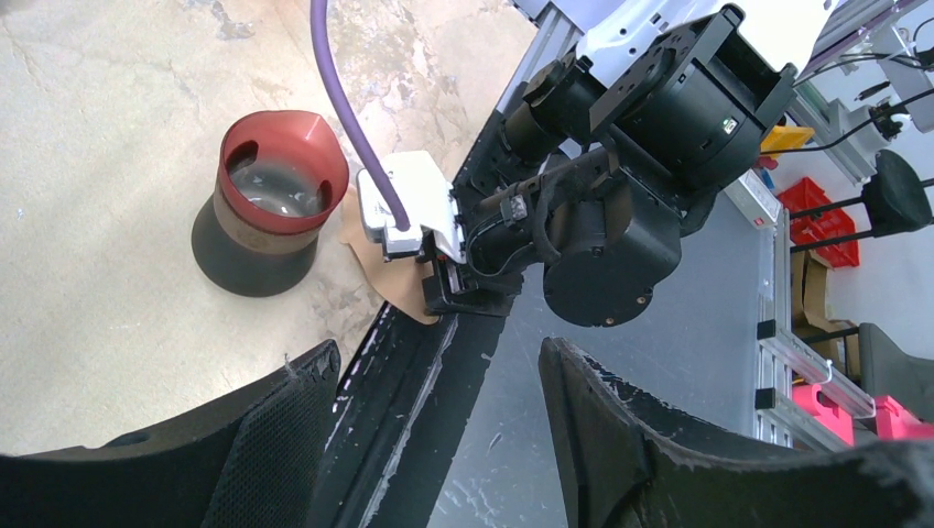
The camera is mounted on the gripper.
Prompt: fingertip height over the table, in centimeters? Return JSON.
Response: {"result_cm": 24.9}

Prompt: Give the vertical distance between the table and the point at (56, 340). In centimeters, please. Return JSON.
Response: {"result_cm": 0.0}

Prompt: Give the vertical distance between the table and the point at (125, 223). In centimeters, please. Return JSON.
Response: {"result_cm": 0.0}

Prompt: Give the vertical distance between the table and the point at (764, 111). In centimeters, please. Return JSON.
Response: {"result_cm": 28.8}

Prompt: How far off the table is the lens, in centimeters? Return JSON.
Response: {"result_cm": 37.9}

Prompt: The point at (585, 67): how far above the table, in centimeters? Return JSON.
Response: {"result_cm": 15.4}

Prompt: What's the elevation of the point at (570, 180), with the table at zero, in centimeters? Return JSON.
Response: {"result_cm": 19.9}

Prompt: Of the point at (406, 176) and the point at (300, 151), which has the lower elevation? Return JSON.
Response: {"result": "point at (300, 151)"}

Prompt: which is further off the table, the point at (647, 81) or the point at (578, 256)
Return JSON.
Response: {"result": "point at (647, 81)"}

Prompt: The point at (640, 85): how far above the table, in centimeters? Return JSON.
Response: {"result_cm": 25.8}

